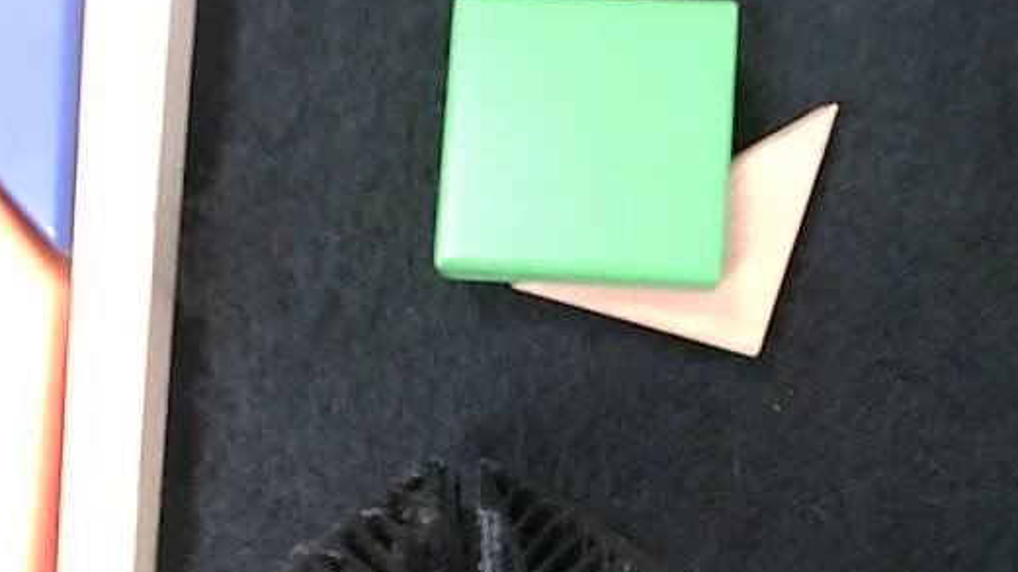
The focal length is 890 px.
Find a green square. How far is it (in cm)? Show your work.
Pixel: (589, 120)
Opposite edges: (444, 133), (729, 146)
Span in the image = sqrt((729 - 444)**2 + (146 - 133)**2) = 285 px
Actual span ~ 3.5 cm
Distance from the camera = focal length * actual span / span in the image = 890 * 3.5 / 285 = 10.9 cm
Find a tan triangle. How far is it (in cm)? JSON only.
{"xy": [774, 172], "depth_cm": 11.6}
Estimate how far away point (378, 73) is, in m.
0.118
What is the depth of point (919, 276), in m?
0.127
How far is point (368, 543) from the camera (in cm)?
10.8
